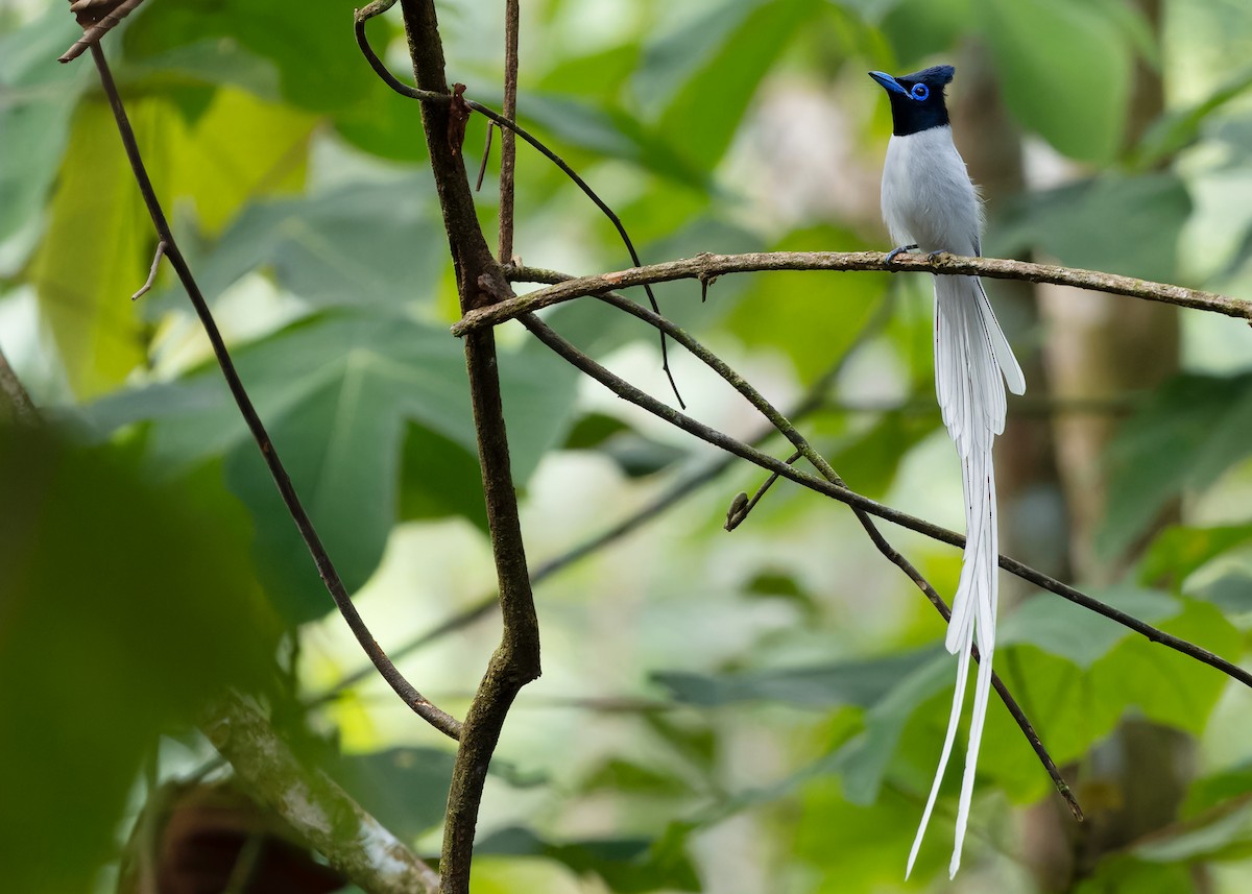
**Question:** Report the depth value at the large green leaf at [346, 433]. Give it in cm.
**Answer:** It's roughly 116.1 cm from the lens.

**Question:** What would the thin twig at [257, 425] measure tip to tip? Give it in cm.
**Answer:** It's 32.3 cm long.

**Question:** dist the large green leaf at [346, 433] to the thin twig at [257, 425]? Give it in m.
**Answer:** Somewhere around 0.432 m.

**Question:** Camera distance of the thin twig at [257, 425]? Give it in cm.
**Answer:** About 73.0 cm.

